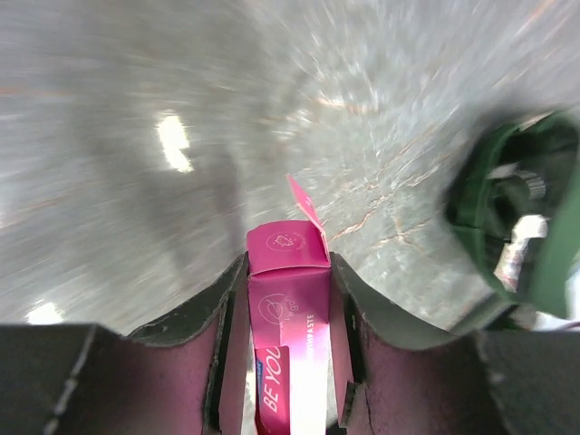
Input: Say the depth of pixel (x=386, y=214).
Output: 26.6 centimetres
Input: Using depth, how far is pixel (x=404, y=30) from pixel (x=123, y=210)?
Output: 20.1 centimetres
Input: How far away from the viewer does pixel (x=123, y=210) sit?
Output: 16.5 centimetres
Input: How far away from the viewer does pixel (x=528, y=198) sit?
Output: 26.9 centimetres
Input: For this photo, is pixel (x=517, y=189) or pixel (x=190, y=283) closer to the camera?
Output: pixel (x=190, y=283)
